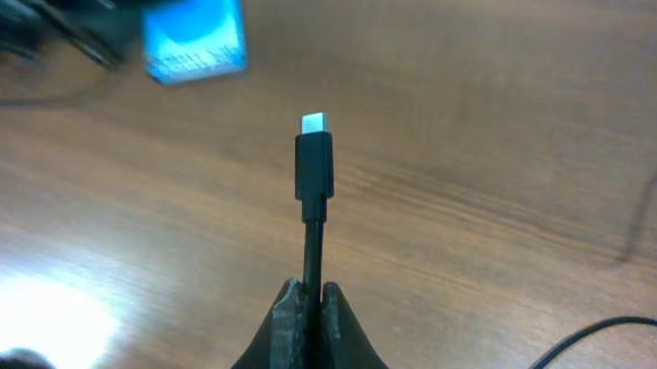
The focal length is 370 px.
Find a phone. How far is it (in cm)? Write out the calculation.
Pixel: (193, 29)
Opposite edges: (144, 24), (242, 17)
Span in pixels = √((242 − 144)² + (24 − 17)²) = 98 px
Physical span ≈ 7.8 cm
Distance = focal length × physical span ÷ span in pixels = 370 × 7.8 ÷ 98 = 29.4 cm
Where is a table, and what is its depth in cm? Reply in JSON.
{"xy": [501, 97], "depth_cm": 44.0}
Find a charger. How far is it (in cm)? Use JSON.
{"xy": [314, 171], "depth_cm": 10.2}
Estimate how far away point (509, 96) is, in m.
0.44
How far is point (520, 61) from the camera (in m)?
0.45
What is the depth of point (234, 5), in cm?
28.4
